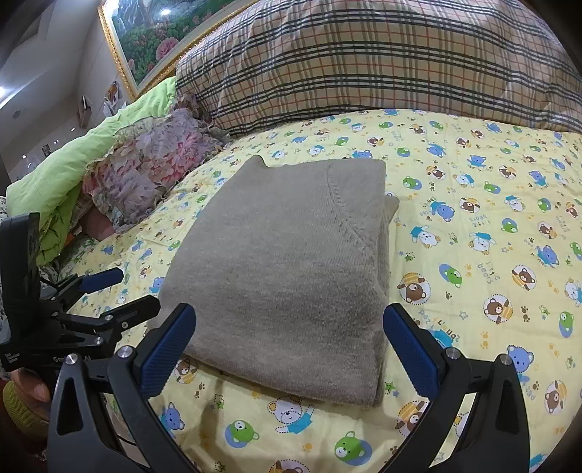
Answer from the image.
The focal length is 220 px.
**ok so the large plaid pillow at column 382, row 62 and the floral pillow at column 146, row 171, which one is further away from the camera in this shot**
That's the floral pillow.

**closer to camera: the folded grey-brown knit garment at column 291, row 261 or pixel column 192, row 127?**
It's the folded grey-brown knit garment at column 291, row 261.

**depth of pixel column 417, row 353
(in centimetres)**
Somewhere near 6.5 centimetres.

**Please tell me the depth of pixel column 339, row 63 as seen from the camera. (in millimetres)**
358 millimetres or so.

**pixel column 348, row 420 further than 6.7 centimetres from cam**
Yes.

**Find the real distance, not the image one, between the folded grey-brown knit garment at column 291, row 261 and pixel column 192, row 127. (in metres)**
roughly 0.631 metres

